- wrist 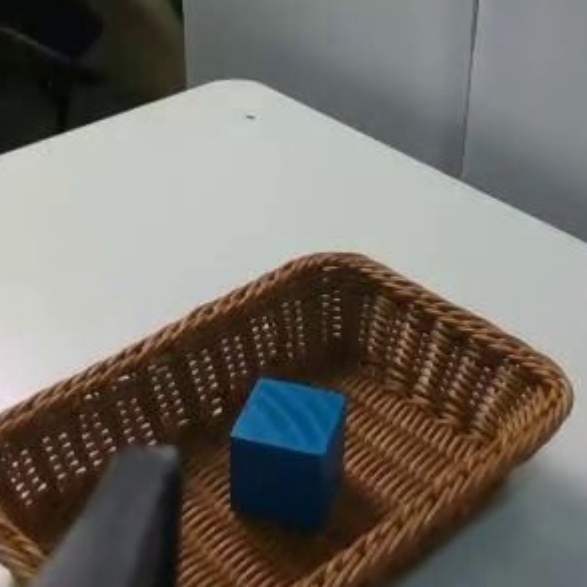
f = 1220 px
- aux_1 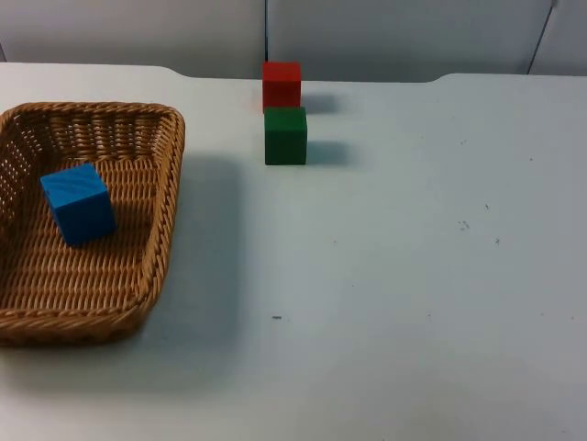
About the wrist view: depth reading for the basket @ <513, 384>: 66.5 cm.
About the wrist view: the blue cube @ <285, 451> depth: 60.4 cm.
